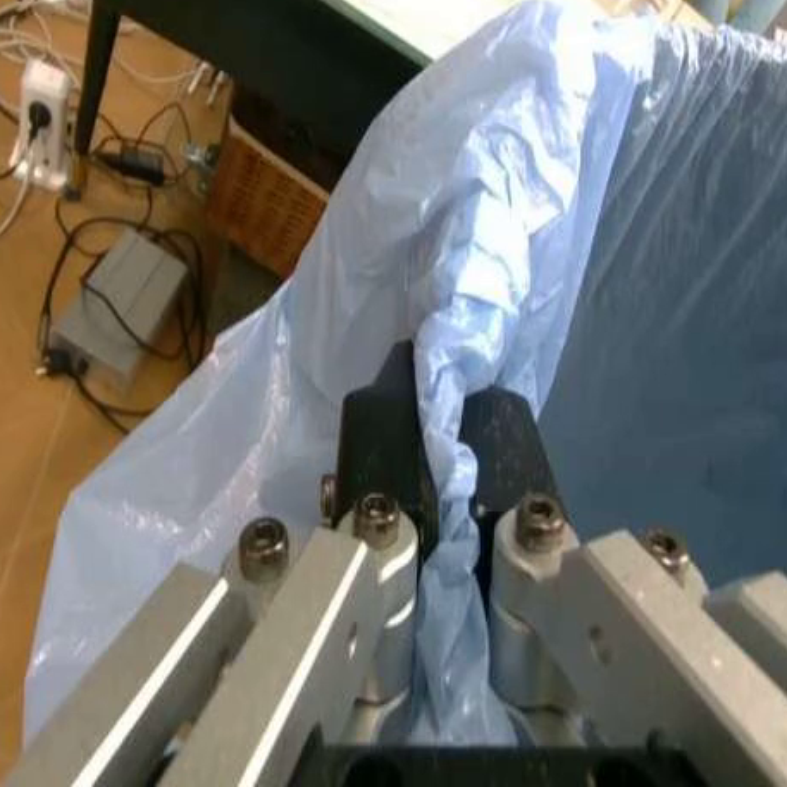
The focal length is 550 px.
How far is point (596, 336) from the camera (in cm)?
19.8
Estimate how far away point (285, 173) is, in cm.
93.5
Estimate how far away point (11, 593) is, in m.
0.70
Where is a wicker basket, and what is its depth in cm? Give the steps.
Location: (267, 205)
Opposite edges: (226, 236), (285, 163)
Span in the image = √((285 − 226)² + (236 − 163)²) = 94 px
Physical span ≈ 16.1 cm
Depth = focal length × physical span ÷ span in the image = 550 × 16.1 ÷ 94 = 94.2 cm
